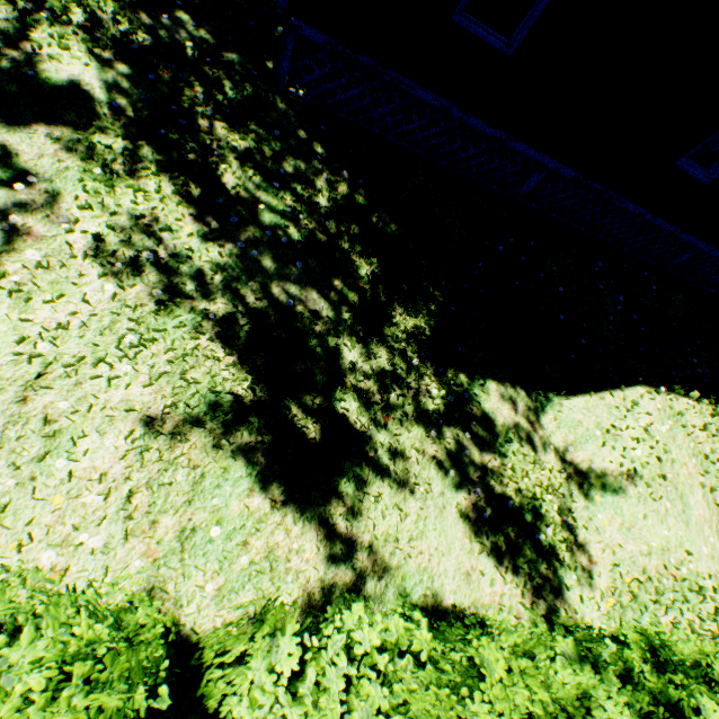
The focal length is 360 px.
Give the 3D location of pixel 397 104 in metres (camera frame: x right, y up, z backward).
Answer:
(0.63, 4.26, -6.03)

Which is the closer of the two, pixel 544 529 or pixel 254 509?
pixel 254 509

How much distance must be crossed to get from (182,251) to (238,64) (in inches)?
149

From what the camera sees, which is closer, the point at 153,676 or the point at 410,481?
the point at 153,676

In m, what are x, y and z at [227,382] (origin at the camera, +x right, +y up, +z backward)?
(-1.37, -0.24, -3.75)

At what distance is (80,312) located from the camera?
11.5 feet

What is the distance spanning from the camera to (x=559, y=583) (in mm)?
4599

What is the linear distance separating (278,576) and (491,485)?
9.36 feet

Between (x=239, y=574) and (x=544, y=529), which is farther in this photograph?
(x=544, y=529)

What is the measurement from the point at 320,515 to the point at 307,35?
20.7ft

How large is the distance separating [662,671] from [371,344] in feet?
12.9

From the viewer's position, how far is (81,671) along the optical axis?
145 centimetres

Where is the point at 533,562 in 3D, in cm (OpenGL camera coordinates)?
(217, -254, -449)

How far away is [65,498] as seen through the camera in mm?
2955

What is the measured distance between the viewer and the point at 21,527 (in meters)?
2.79

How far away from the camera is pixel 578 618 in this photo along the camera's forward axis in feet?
14.8

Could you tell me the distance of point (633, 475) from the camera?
17.5 feet

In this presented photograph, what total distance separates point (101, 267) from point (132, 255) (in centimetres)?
32

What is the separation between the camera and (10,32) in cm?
432

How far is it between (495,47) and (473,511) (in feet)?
21.1

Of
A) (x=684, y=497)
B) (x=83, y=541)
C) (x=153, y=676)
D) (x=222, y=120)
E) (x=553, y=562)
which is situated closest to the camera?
(x=153, y=676)

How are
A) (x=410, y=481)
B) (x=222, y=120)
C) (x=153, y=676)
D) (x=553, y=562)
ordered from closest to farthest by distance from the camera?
(x=153, y=676) → (x=410, y=481) → (x=553, y=562) → (x=222, y=120)

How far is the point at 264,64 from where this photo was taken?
5.94 metres
